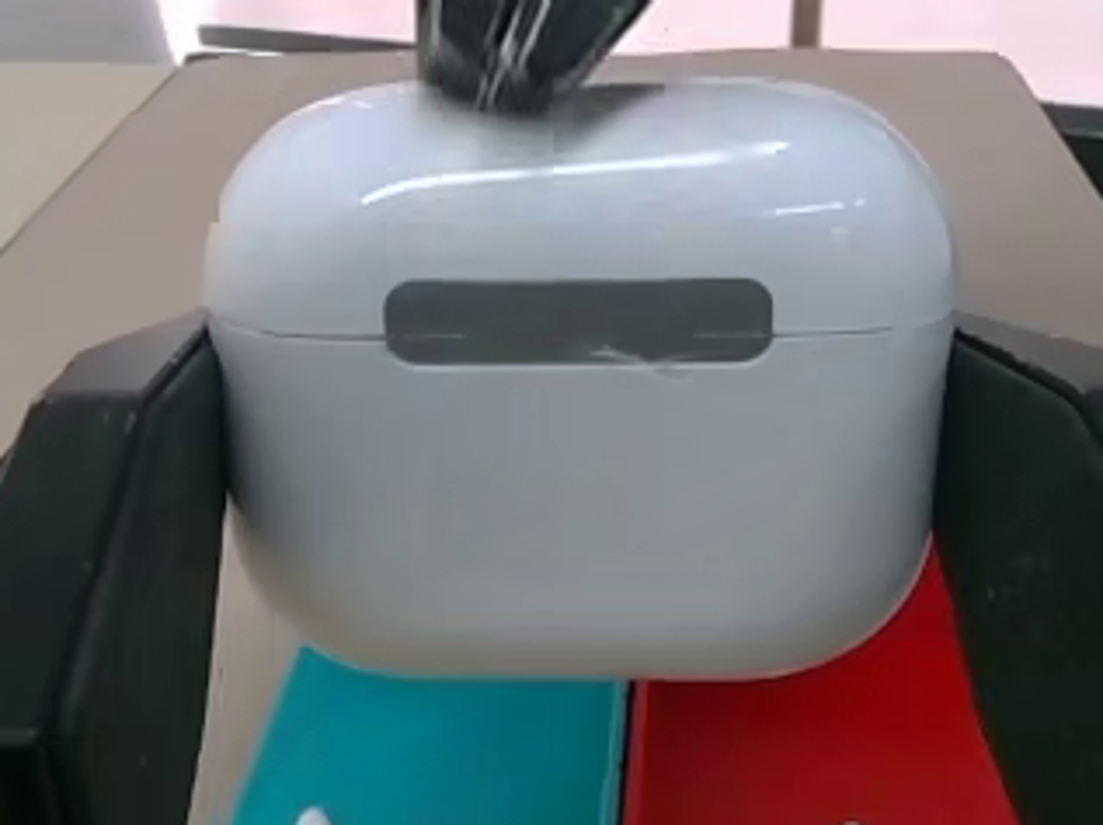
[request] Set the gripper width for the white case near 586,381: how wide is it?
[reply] That'd be about 4.8 centimetres.
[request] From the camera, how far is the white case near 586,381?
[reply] Looks like 8.9 centimetres.
